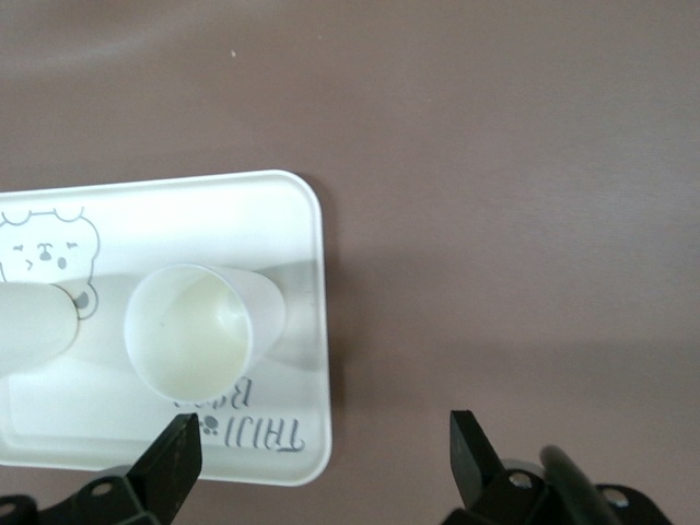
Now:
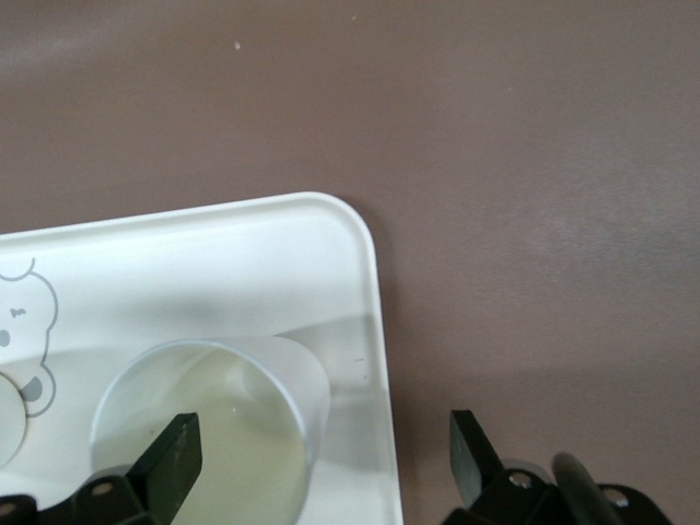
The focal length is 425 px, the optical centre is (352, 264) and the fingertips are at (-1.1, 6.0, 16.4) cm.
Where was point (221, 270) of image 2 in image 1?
[215, 222]
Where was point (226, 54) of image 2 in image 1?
[225, 59]
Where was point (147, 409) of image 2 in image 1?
[160, 309]
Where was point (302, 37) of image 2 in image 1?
[281, 50]
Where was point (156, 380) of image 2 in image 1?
[166, 292]
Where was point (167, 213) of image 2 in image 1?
[178, 179]
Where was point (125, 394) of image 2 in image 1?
[144, 301]
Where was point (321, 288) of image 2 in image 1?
[283, 239]
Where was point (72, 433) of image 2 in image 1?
[110, 332]
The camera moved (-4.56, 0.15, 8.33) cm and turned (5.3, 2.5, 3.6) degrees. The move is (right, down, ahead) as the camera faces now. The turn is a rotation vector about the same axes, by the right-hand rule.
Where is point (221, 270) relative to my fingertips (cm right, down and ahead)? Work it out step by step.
Match in image 1: (215, 222)
Lens distortion: small
Without the rotation = (215, 222) rotated by (-5.3, -2.5, -3.6) degrees = (194, 270)
Parallax in x = 194 - 221 = -27 px
Pixels from centre = 194 - 352 = -158 px
Depth = (focal length * move right - pixels from centre * move ahead) / parallax = (425 * (-4.56) - (-158) * 8.33) / (-27) = (-1938 - (-1316.14)) / (-27) = -621.86 / (-27) = 23.0 cm
Right of the camera = (x - centre x) * depth / focal length = (221 - 352) * 23.0 / 425 = -7.1 cm
Down from the camera = (y - centre y) * depth / focal length = (270 - 264) * 23.0 / 425 = 0.3 cm
Offset = (right, down, depth) - fingertips = (-7.1, 0.3, 23.0) - (-1.1, 6.0, 16.4) = (-6.0, -5.7, 6.6) cm
Between the fingers? no
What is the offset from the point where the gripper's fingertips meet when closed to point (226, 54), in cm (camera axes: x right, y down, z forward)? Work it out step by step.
Match in image 1: (225, 59)
Lens distortion: small
Without the rotation = (225, 59) rotated by (-5.3, -2.5, -3.6) degrees = (199, 112)
Parallax in y = 112 - 54 = 58 px
Pixels from centre = 112 - 264 = -152 px
Depth = (focal length * move down - pixels from centre * move ahead) / parallax = (425 * 0.15 - (-152) * 8.33) / 58 = (63.75 - (-1266.16)) / 58 = 1329.91 / 58 = 22.9 cm
Right of the camera ~ -6.8 cm
Down from the camera ~ -11.5 cm
Offset = (right, down, depth) - fingertips = (-6.8, -11.5, 22.9) - (-1.1, 6.0, 16.4) = (-5.7, -17.5, 6.5) cm
Between the fingers? no
